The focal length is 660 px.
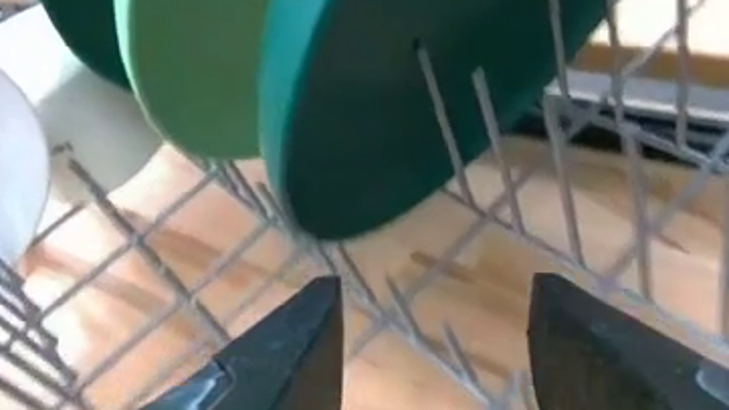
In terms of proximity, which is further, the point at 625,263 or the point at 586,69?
the point at 586,69

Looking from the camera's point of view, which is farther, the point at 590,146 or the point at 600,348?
the point at 590,146

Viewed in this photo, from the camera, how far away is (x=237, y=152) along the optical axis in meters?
0.313

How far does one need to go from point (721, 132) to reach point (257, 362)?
335 mm

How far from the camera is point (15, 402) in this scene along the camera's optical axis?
15.17 inches

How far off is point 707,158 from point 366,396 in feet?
0.673

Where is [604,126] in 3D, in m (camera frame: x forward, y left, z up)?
(0.358, -0.133, 0.044)

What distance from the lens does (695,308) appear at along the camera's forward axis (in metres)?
0.285

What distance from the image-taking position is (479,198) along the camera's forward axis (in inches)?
14.56

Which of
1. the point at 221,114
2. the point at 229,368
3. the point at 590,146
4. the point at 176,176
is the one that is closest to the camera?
the point at 229,368

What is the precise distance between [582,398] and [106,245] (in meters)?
0.423

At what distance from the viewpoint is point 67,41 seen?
0.314 m

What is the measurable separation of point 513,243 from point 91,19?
0.776ft

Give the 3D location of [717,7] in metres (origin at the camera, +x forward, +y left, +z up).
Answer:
(0.397, -0.219, 0.123)

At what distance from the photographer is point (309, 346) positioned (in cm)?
8.2

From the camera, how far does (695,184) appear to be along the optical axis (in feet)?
1.036

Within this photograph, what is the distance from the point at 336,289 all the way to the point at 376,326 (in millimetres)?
234

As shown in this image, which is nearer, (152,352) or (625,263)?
(625,263)

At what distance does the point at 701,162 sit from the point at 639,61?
0.282 ft

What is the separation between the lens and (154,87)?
239 millimetres

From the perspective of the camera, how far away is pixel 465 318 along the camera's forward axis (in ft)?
1.048

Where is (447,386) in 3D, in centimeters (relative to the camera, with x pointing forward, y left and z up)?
(29.9, -3.8, -8.3)

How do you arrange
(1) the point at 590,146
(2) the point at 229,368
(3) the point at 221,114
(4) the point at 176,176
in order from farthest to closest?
1. (4) the point at 176,176
2. (1) the point at 590,146
3. (3) the point at 221,114
4. (2) the point at 229,368
